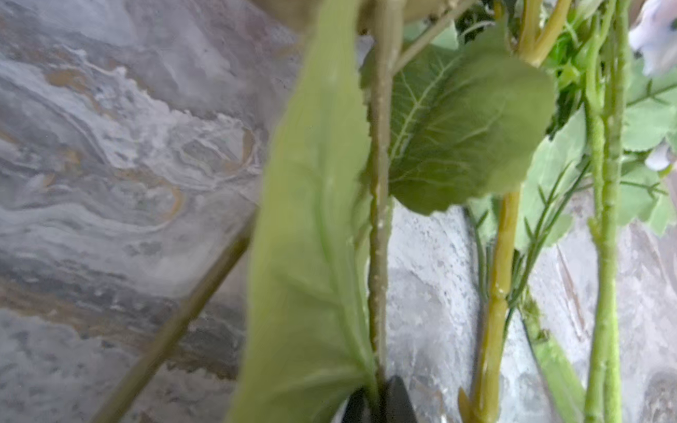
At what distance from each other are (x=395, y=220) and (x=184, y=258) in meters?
0.07

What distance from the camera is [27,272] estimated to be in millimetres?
86

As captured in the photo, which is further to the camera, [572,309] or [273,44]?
[572,309]

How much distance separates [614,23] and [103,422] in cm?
21.1

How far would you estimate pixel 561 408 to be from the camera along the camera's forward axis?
0.505 ft

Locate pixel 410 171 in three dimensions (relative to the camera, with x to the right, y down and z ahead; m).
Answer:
(0.022, -0.011, 0.101)

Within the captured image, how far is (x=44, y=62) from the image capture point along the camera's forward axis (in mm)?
93

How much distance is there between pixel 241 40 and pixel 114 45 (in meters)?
0.04

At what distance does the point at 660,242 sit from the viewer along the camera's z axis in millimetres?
263

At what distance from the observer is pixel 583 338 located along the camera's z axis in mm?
186

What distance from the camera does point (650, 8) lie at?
0.13m

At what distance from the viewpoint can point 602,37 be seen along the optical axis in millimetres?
129

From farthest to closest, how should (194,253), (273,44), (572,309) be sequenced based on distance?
1. (572,309)
2. (273,44)
3. (194,253)

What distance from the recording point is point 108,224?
94mm

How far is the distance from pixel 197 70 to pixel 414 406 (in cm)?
12.9

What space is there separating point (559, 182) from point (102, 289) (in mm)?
162

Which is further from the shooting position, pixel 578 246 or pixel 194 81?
pixel 578 246

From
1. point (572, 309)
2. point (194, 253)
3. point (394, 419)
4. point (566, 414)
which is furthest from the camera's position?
point (572, 309)

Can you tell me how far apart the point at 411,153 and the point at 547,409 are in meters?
0.14

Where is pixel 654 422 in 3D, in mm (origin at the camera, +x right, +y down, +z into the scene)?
(209, 130, 211)

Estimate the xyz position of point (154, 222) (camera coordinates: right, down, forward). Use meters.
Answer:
(-0.048, 0.002, 0.099)

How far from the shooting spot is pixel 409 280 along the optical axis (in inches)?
5.29

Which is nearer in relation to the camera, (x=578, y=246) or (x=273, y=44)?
(x=273, y=44)
